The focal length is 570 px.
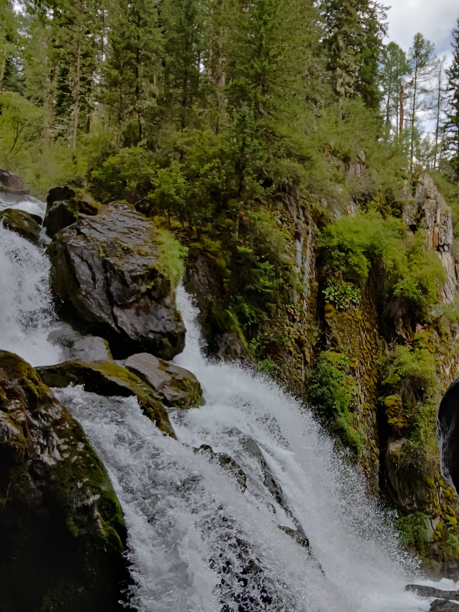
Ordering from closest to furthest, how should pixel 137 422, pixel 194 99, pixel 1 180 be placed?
pixel 137 422
pixel 194 99
pixel 1 180

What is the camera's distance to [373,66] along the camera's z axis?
25928 millimetres

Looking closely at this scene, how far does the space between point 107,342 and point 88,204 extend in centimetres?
436

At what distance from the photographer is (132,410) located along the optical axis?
847 centimetres

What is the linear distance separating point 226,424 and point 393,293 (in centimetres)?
899

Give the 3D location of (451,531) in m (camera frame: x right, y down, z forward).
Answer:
(5.75, 5.84, 13.71)

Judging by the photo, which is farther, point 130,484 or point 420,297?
point 420,297

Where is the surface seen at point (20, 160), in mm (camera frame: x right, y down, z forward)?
(-8644, -5838, 25948)

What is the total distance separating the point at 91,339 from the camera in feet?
38.2

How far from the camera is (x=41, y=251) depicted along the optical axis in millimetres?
13830

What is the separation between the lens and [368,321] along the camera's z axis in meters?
16.9

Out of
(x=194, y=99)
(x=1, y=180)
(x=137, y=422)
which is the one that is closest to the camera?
(x=137, y=422)

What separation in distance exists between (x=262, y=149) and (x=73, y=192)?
518 centimetres

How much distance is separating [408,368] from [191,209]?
7516 mm

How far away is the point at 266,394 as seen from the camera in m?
13.8

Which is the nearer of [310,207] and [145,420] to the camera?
[145,420]

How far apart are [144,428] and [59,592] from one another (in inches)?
111

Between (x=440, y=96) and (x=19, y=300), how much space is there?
34882 mm

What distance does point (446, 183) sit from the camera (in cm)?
2416

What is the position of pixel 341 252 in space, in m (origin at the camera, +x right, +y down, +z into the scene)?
(3.38, -1.47, 17.09)

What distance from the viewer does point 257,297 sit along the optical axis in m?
15.6

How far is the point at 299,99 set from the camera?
57.7 ft

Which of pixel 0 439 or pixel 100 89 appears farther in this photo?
pixel 100 89
